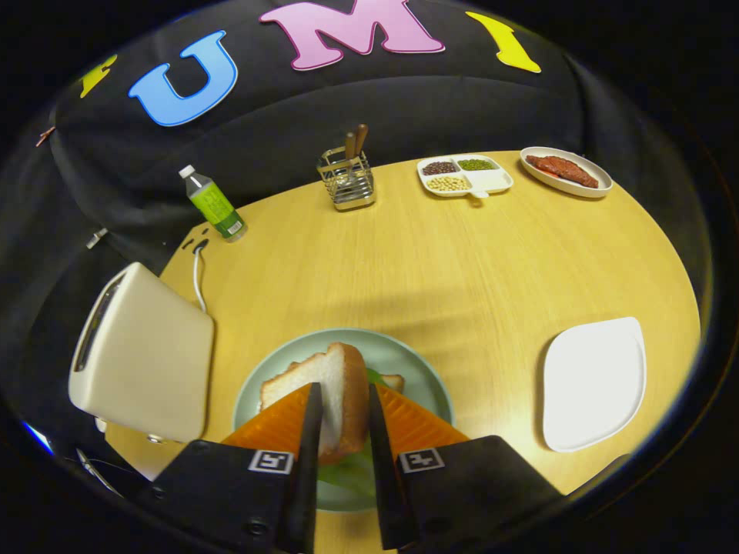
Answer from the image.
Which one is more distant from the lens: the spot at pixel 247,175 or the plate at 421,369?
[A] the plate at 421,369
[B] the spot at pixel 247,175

B

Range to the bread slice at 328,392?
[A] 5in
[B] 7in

A

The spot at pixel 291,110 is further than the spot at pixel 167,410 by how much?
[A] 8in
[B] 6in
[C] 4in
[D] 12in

D

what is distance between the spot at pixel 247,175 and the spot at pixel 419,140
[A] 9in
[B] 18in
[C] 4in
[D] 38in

B

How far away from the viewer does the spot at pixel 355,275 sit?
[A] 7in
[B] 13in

B

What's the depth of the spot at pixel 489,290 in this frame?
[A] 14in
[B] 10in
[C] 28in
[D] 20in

B

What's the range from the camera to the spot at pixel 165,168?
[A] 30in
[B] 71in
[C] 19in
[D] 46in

C

